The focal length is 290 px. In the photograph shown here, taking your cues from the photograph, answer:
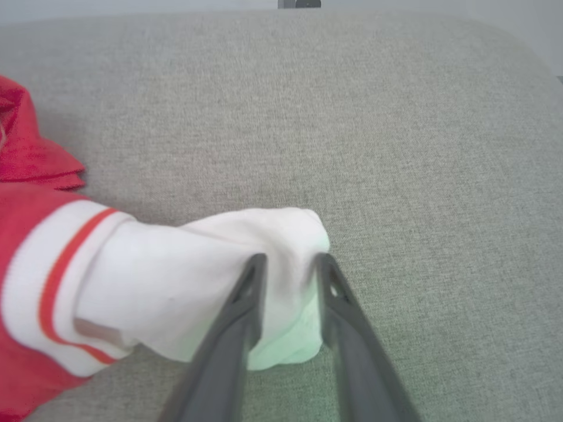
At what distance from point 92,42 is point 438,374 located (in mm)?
309

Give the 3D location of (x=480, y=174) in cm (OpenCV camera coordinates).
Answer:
(12.7, -2.3, 18.2)

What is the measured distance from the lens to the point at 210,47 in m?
0.220

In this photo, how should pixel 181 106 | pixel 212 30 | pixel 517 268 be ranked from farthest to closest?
pixel 212 30 > pixel 181 106 > pixel 517 268

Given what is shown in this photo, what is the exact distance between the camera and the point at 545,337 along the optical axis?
140 millimetres

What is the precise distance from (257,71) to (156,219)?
12.8 cm

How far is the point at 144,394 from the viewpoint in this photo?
121 mm

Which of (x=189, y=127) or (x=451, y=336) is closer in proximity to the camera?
(x=451, y=336)

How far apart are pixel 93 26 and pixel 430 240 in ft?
0.968

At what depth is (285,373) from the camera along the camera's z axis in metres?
0.127

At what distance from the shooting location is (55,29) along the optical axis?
0.756 ft

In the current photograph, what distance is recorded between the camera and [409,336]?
135 millimetres

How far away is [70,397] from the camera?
4.68 inches

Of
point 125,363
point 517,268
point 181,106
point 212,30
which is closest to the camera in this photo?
point 125,363

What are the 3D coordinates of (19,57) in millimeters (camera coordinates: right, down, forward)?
(-192, -113, 209)

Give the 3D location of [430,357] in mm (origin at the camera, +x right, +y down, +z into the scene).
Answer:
(69, 68, 132)

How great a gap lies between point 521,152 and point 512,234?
0.070 m

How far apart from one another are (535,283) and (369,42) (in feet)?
0.686

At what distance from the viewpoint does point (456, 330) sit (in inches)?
5.44

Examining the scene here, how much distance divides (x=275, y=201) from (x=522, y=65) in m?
0.263

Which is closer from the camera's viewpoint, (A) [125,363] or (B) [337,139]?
(A) [125,363]

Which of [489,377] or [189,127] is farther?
[189,127]

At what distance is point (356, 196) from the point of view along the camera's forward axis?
16.6cm
